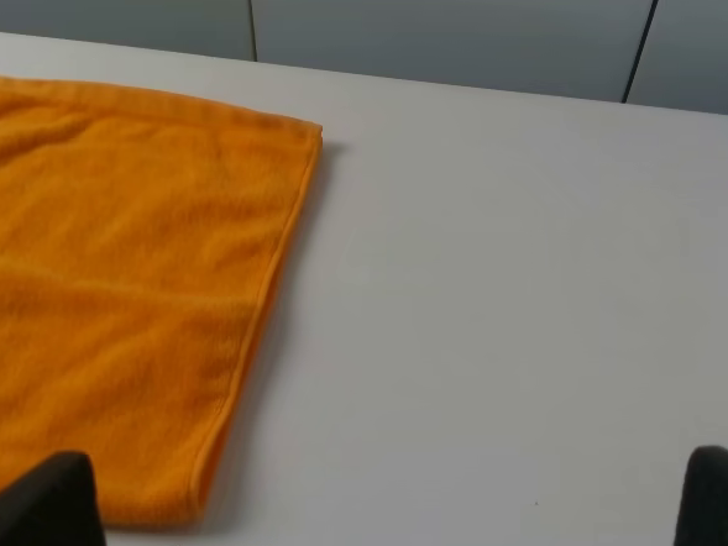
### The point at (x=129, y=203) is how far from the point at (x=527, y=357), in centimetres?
29

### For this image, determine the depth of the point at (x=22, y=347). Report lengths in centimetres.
43

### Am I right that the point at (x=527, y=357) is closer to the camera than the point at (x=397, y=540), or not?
Nope

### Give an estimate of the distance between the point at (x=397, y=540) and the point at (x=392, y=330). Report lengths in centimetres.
13

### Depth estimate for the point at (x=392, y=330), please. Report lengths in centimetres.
47

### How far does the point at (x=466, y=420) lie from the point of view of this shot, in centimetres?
43

